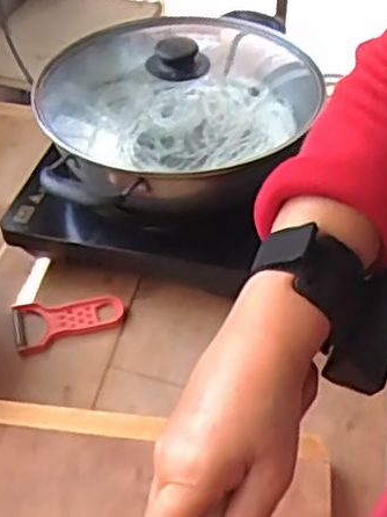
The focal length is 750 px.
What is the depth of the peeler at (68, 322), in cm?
68.5
